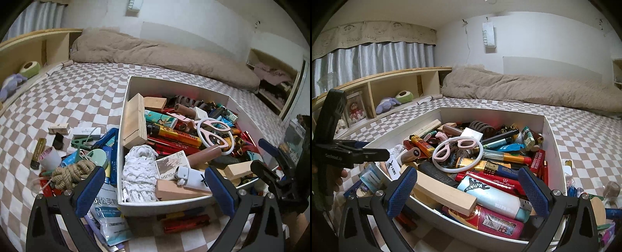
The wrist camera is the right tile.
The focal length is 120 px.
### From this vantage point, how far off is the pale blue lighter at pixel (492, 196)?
Roughly 10.1 cm from the viewpoint.

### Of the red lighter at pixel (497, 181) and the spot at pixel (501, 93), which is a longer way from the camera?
the spot at pixel (501, 93)

